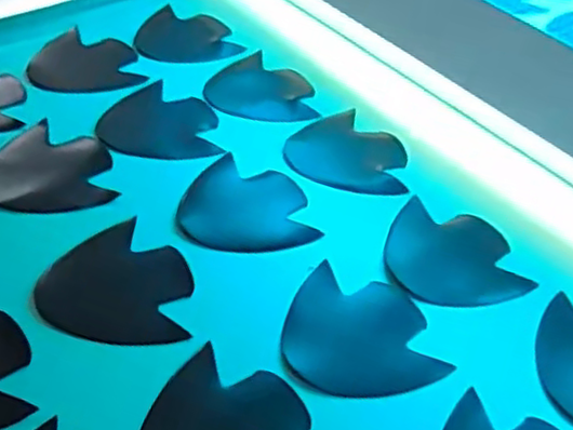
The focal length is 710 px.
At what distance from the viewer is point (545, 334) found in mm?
913

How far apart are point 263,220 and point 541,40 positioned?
0.795 meters

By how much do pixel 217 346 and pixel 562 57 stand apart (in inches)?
38.70

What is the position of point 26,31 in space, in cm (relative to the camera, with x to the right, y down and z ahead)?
(-46.4, -32.8, 124.0)

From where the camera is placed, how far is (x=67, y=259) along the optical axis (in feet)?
2.858

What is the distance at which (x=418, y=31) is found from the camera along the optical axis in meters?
1.593

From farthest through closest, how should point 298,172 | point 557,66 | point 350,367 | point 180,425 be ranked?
point 557,66, point 298,172, point 350,367, point 180,425

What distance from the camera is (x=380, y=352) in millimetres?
841

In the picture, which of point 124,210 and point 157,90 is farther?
point 157,90

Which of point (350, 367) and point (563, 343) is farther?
point (563, 343)

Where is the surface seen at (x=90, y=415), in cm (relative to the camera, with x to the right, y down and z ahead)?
(-20.4, 20.8, 72.3)

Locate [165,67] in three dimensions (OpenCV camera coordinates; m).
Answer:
(-0.209, -0.256, 1.222)

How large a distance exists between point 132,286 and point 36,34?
2.033ft

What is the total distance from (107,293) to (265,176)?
30.9 cm

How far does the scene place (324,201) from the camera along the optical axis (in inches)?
39.99

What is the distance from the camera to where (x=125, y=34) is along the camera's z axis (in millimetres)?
1297

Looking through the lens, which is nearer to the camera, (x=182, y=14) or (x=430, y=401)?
(x=430, y=401)

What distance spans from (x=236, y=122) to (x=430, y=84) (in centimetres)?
42.3

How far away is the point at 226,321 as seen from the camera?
0.834m

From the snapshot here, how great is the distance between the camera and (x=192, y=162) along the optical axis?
1041mm

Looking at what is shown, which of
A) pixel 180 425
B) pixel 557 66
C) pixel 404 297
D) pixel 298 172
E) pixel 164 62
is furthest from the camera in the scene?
pixel 557 66

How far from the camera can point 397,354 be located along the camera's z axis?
2.763 ft

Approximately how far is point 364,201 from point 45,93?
0.533m
